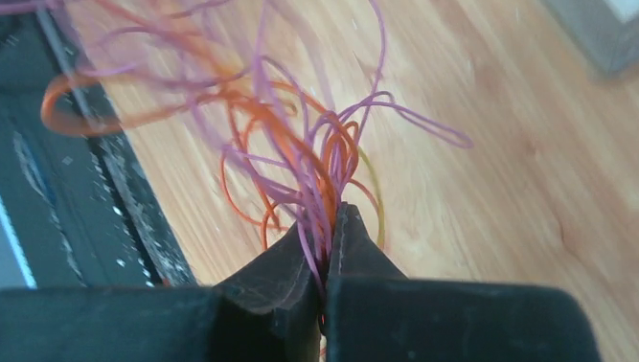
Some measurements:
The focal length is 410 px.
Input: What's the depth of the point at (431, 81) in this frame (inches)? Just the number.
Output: 10.3
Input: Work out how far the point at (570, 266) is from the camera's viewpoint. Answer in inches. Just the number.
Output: 9.3
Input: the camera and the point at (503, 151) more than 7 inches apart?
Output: yes
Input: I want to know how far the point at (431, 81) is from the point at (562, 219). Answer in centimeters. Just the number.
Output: 11.6
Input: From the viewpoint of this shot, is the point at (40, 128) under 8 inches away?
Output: no
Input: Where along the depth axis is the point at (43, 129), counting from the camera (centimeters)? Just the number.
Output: 38.7
